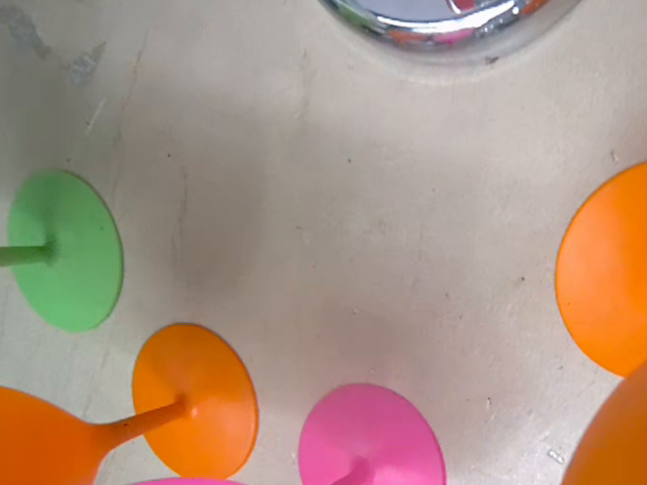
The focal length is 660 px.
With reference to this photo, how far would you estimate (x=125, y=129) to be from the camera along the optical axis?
0.365 meters

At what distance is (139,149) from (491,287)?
184 mm

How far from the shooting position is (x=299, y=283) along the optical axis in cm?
31.6

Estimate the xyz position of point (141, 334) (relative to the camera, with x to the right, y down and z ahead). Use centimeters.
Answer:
(-8.4, 4.5, 37.1)

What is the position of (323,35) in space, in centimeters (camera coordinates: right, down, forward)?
(0.5, -7.9, 30.1)

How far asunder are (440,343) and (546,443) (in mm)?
60

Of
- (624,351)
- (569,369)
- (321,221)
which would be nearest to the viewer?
(624,351)

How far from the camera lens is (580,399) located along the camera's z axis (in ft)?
0.797

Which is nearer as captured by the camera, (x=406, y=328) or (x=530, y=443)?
(x=530, y=443)

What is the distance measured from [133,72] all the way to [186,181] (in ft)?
0.171

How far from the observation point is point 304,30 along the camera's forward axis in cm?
30.6

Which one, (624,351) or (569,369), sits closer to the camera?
(624,351)

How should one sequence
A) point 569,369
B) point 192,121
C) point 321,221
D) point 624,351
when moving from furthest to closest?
point 192,121, point 321,221, point 569,369, point 624,351

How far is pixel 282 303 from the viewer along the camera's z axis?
0.322m

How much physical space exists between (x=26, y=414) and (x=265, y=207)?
118 mm

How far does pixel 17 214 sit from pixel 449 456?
0.256 m

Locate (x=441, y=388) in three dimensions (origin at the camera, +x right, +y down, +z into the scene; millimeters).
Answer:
(50, 58, 278)

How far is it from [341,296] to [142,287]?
11.1 centimetres

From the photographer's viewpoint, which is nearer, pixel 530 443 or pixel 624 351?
pixel 624 351

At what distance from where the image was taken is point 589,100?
0.779 ft

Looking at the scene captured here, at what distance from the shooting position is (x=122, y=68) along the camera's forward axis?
0.362 meters

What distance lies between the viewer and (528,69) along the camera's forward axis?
251 mm

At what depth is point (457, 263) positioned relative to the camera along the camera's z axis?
27.1cm
